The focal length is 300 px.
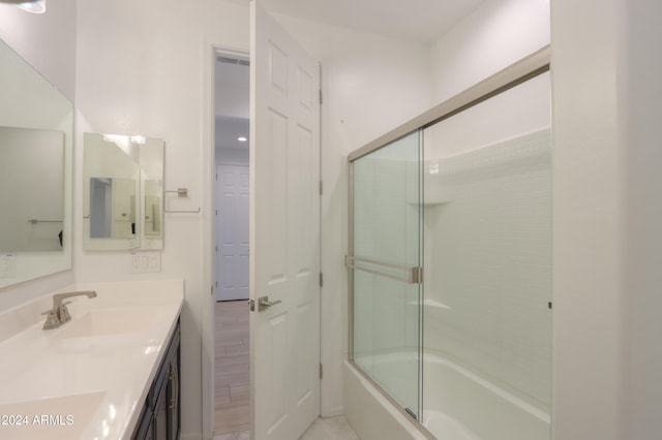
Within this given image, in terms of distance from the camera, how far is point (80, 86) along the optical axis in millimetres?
1723

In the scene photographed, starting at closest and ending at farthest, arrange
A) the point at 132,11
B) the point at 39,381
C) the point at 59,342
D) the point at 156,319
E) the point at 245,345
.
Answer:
1. the point at 39,381
2. the point at 59,342
3. the point at 156,319
4. the point at 132,11
5. the point at 245,345

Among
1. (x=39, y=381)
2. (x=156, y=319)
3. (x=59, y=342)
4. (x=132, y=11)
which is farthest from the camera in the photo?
(x=132, y=11)

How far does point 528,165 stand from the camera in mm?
1701

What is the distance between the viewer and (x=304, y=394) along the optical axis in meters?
1.94

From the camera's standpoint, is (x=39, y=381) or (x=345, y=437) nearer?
(x=39, y=381)

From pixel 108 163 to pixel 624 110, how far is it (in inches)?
85.4

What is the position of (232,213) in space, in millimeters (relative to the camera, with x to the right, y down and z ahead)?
(-1726, -117, 5324)

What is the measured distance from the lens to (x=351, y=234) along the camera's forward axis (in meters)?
2.19

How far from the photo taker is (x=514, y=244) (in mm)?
1775

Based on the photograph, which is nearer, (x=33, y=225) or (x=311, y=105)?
(x=33, y=225)

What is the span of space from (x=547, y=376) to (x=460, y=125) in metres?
1.61

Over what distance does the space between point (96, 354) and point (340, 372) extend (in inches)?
62.5

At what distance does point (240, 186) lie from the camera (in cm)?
539

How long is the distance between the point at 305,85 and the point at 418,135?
0.86 meters

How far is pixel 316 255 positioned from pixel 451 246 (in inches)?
38.3

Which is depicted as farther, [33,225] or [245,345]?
[245,345]

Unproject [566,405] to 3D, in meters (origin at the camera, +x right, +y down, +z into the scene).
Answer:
(0.34, 0.27, 0.44)

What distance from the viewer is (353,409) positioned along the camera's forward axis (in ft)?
6.57

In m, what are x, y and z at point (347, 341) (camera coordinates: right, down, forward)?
(0.12, 0.88, 2.20)

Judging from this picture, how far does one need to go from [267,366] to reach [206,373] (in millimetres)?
573

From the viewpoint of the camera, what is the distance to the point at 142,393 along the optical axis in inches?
29.8

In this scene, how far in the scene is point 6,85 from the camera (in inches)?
45.3
